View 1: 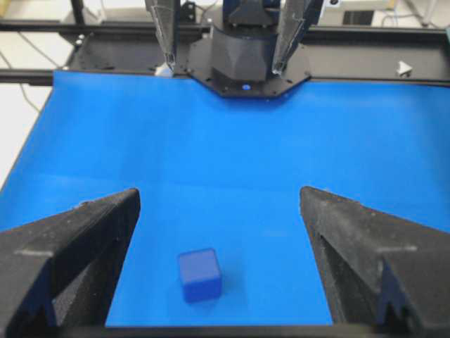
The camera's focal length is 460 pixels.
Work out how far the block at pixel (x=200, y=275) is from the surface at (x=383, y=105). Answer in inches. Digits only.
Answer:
16.3
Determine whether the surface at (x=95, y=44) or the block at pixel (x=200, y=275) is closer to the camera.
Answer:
block at pixel (x=200, y=275)
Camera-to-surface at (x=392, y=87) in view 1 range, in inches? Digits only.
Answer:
28.4
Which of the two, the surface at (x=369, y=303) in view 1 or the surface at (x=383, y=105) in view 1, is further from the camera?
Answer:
surface at (x=383, y=105) in view 1
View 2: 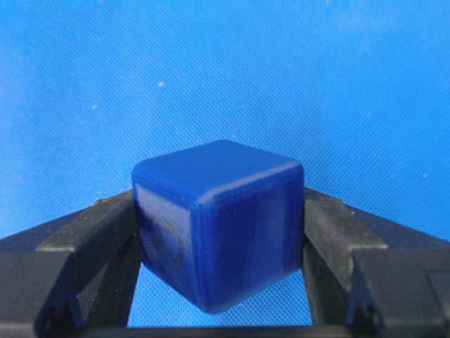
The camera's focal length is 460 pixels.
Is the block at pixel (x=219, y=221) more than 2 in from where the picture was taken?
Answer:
Yes
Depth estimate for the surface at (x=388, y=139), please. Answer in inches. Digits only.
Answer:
8.2
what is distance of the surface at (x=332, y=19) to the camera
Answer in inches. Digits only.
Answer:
8.7
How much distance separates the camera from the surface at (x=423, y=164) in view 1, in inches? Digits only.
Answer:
24.4
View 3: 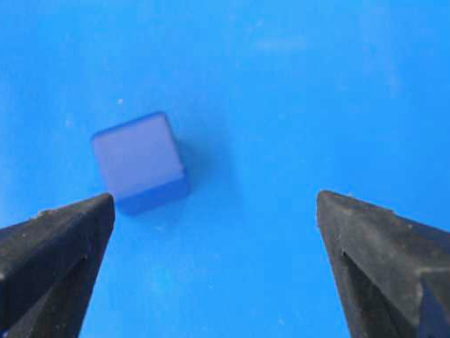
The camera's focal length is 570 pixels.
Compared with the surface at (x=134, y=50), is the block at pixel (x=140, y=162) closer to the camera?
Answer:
Yes
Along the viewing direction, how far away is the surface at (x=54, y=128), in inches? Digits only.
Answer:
13.0
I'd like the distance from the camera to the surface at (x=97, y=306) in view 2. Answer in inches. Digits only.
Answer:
4.6
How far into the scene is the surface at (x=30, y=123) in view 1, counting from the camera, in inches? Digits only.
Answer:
27.1
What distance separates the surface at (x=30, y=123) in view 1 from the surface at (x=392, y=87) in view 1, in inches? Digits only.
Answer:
22.1
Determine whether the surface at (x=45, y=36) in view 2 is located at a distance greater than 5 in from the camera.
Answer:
Yes
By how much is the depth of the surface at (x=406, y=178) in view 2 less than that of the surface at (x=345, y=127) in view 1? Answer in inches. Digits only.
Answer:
18.1
